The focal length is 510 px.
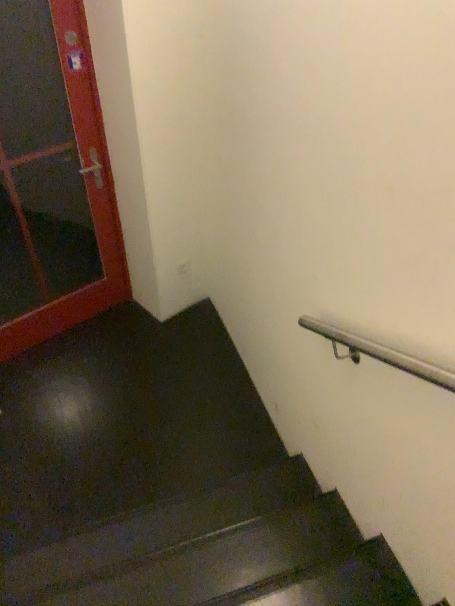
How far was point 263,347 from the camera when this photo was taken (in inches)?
98.2

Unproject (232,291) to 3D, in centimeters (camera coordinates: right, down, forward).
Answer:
(3, -3, 278)

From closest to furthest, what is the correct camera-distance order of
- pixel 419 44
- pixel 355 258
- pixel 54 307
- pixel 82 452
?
pixel 419 44 < pixel 355 258 < pixel 82 452 < pixel 54 307

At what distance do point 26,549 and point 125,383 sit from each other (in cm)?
100

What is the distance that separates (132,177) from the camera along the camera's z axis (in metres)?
2.62

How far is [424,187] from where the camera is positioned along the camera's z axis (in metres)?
1.10

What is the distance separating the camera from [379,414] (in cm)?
153

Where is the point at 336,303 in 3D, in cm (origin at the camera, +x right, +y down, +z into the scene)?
(35, 2, 163)

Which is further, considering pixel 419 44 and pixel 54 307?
pixel 54 307

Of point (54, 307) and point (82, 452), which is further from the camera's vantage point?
point (54, 307)

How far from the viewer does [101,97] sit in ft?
7.87

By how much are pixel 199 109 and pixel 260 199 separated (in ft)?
2.60

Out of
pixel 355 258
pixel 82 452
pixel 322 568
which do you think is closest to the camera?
pixel 355 258

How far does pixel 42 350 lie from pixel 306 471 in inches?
65.9

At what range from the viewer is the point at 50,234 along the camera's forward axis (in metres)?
3.79

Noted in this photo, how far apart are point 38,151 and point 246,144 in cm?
116

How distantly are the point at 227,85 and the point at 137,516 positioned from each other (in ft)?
6.05

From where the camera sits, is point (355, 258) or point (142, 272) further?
point (142, 272)

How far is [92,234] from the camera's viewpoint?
11.1ft

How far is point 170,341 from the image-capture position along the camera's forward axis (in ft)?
9.98

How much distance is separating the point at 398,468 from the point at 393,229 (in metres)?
0.73

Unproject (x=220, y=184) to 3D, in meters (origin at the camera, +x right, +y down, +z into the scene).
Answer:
(-0.03, -0.57, 2.58)

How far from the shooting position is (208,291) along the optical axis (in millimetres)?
3322
